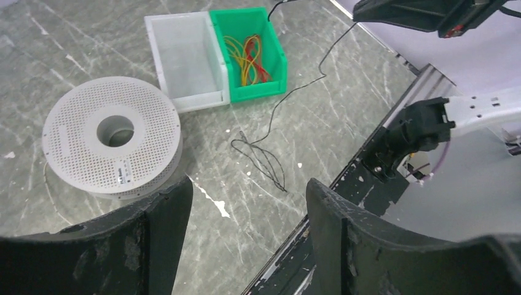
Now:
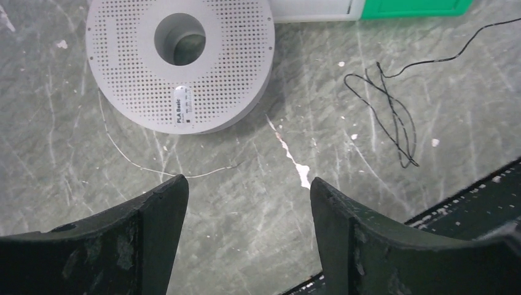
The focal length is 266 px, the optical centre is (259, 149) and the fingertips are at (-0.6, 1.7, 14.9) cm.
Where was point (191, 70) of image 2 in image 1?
[127, 148]
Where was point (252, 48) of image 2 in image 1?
[166, 127]
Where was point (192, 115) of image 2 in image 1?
[131, 176]
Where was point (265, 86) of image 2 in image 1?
[180, 153]
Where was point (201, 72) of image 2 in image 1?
[134, 148]
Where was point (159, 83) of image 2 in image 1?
[103, 160]
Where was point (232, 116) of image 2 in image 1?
[160, 171]
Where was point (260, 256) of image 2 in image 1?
[204, 282]
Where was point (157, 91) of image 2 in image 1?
[102, 166]
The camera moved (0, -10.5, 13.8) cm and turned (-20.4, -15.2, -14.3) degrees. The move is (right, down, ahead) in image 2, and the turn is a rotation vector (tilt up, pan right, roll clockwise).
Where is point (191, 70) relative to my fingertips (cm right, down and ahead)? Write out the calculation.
In image 1: (127, 148)
Lens distortion: small
Without the rotation = (127, 148) rotated by (20.4, 15.2, 14.3) degrees = (215, 29)
Disparity in y = 29 - 70 = -41 px
Pixels from centre = 29 - 149 = -120 px
Depth = (focal length × move down - pixels from centre × move ahead) / disparity = (266 × (-10.5) - (-120) × 13.8) / (-41) = (-2793 - (-1656)) / (-41) = -1137 / (-41) = 27.7 cm
Right of the camera = (x - centre x) × depth / focal length = (191 - 259) × 27.7 / 266 = -7.1 cm
Down from the camera = (y - centre y) × depth / focal length = (70 - 149) × 27.7 / 266 = -8.2 cm
Offset = (right, down, depth) - fingertips = (-7.1, -8.2, 27.7) - (-0.6, 1.7, 14.9) = (-6.5, -9.9, 12.8) cm
Between the fingers? no
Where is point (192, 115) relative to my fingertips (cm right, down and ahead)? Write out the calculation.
In image 1: (131, 176)
Lens distortion: small
Without the rotation = (131, 176) rotated by (20.4, 15.2, 14.3) degrees = (215, 59)
Disparity in y = 59 - 115 = -56 px
Pixels from centre = 59 - 149 = -90 px
Depth = (focal length × move down - pixels from centre × move ahead) / disparity = (266 × (-10.5) - (-90) × 13.8) / (-56) = (-2793 - (-1242)) / (-56) = -1551 / (-56) = 27.7 cm
Right of the camera = (x - centre x) × depth / focal length = (192 - 259) × 27.7 / 266 = -7.0 cm
Down from the camera = (y - centre y) × depth / focal length = (115 - 149) × 27.7 / 266 = -3.5 cm
Offset = (right, down, depth) - fingertips = (-7.0, -3.5, 27.7) - (-0.6, 1.7, 14.9) = (-6.4, -5.2, 12.8) cm
Between the fingers? no
